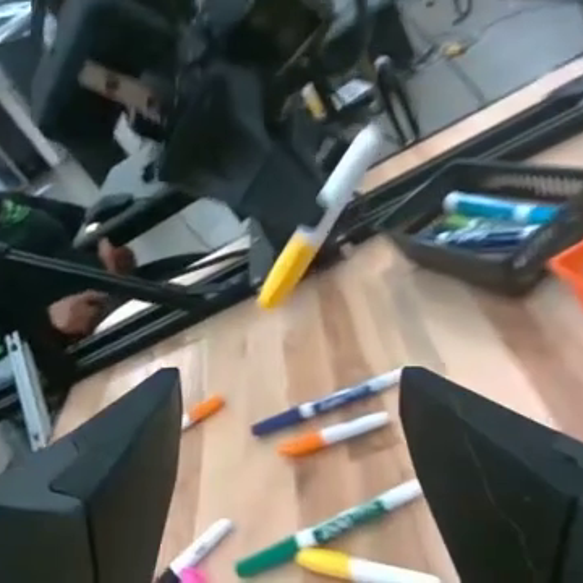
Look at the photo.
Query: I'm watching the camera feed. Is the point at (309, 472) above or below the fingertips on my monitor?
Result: below
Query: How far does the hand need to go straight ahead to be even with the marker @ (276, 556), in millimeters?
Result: 161 mm
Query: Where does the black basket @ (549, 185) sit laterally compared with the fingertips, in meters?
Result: 0.241 m to the right
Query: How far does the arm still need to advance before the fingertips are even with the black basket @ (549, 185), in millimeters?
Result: 333 mm
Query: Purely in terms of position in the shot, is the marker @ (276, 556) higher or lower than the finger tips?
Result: lower
